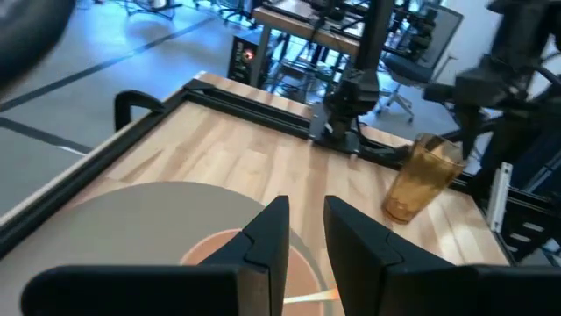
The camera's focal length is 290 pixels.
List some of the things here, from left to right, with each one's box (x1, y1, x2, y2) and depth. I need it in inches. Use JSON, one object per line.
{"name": "wooden desk", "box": [0, 74, 508, 287], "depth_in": 21.7}
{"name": "gray round placemat", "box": [0, 183, 264, 315], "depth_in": 15.3}
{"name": "black computer tower", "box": [227, 30, 282, 87], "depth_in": 93.2}
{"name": "wooden desk", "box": [251, 0, 362, 87], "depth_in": 66.8}
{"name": "black office chair", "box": [376, 3, 463, 122], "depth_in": 116.6}

